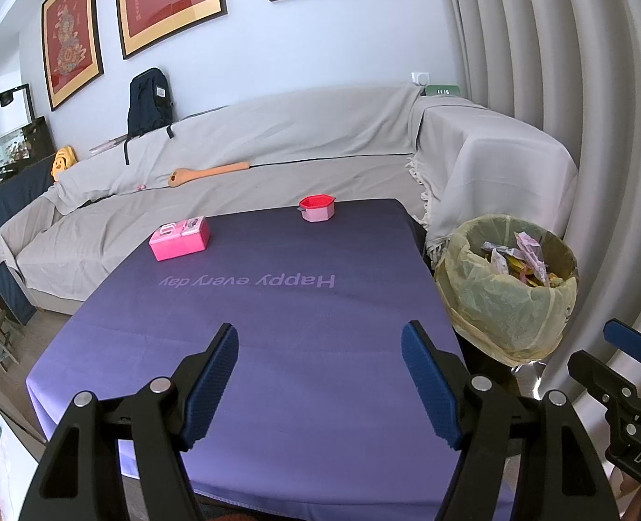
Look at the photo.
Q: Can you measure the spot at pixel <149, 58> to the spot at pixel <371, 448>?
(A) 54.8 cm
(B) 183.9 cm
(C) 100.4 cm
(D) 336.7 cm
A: B
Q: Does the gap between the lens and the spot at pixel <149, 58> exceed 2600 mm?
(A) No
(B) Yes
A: A
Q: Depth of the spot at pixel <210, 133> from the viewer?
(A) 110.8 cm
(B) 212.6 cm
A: A
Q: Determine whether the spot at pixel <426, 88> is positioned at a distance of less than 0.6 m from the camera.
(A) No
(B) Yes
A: A
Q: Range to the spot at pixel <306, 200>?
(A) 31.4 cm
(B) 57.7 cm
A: B
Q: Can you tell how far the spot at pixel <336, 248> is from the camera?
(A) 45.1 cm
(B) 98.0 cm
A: A
